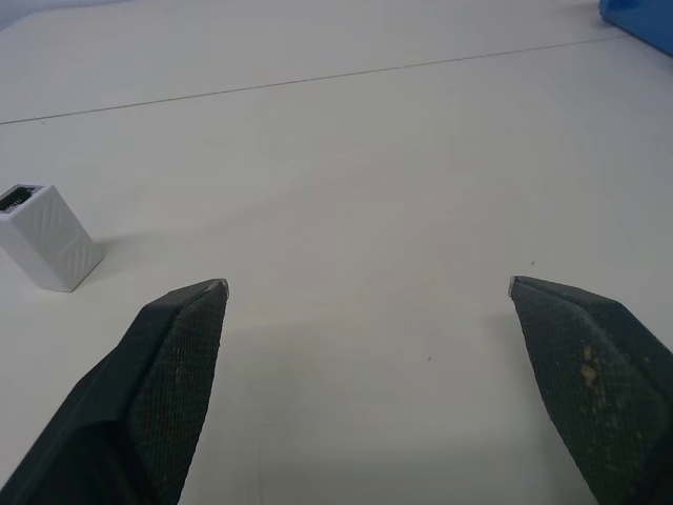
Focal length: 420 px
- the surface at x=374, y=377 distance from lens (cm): 10.9
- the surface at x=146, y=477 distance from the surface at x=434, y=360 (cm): 7.4
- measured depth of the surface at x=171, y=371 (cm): 6.8
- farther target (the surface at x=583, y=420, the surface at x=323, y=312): surface at x=323, y=312
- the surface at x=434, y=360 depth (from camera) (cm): 11.0
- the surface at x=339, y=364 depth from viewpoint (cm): 11.1
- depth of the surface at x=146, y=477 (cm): 6.0
